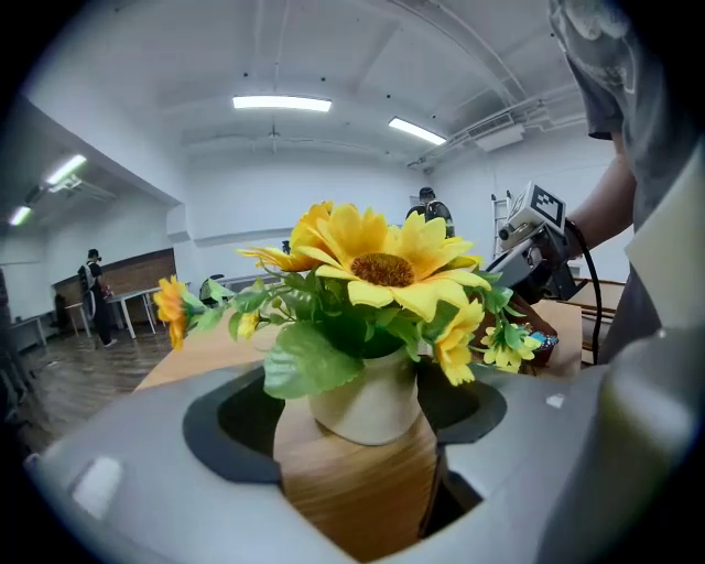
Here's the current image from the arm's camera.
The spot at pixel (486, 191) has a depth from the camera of 279.0 cm.
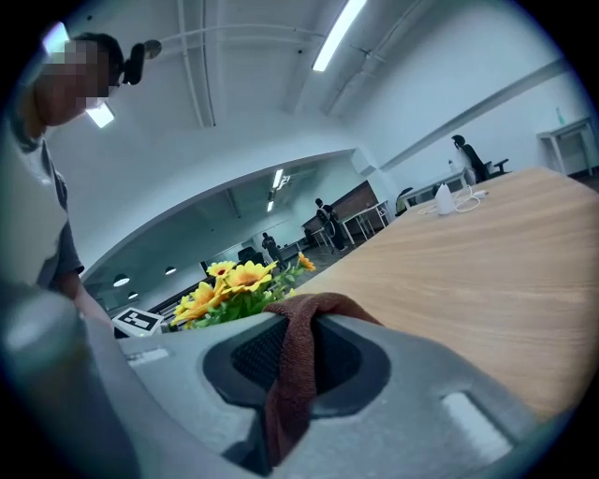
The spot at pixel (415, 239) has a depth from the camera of 37.2 cm.
